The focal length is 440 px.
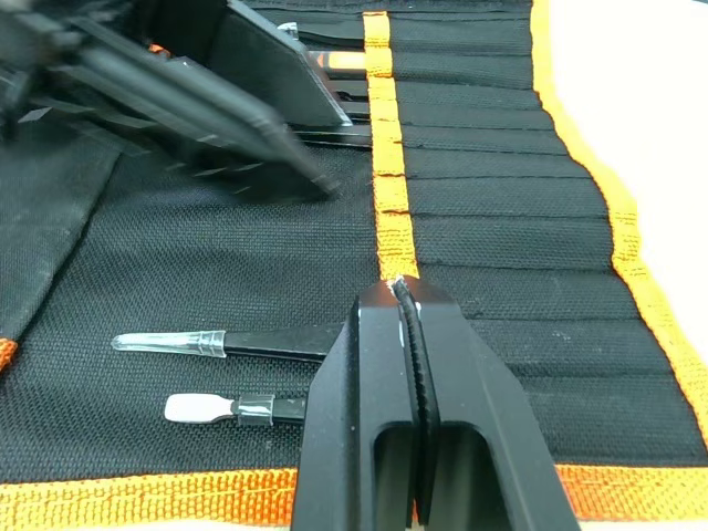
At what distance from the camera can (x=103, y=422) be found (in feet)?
0.32

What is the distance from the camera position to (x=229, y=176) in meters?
0.13

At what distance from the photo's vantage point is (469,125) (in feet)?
0.52

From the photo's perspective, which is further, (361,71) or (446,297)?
(361,71)

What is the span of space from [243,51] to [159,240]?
66 millimetres

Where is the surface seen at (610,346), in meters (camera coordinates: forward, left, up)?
(0.107, -0.063, -0.020)

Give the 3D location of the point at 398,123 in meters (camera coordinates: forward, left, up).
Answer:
(0.156, -0.016, 0.050)

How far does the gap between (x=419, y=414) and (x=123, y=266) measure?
0.318 feet

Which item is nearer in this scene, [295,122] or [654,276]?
[654,276]

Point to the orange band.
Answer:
(389, 166)

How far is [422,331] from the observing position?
2.84 inches

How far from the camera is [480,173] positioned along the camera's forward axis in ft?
0.46

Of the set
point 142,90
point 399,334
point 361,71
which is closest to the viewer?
point 399,334

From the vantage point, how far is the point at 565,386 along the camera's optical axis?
0.329 feet

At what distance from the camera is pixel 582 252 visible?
124 mm

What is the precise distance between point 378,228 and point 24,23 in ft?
0.32

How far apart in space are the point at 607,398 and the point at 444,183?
74 millimetres

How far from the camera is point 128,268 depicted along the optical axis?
0.12m
